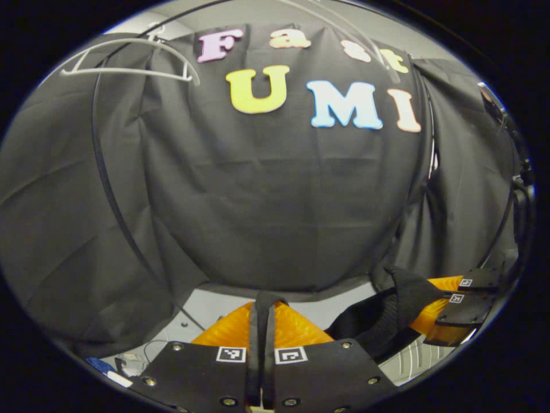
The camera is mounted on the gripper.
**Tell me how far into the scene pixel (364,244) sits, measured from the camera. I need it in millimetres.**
1028 millimetres

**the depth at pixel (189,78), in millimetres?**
627 millimetres

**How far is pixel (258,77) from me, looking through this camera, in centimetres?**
68.4 centimetres

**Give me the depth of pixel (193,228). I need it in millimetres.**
930 millimetres

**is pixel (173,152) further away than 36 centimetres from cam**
Yep

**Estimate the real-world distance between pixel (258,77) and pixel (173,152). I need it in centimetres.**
60.0 centimetres

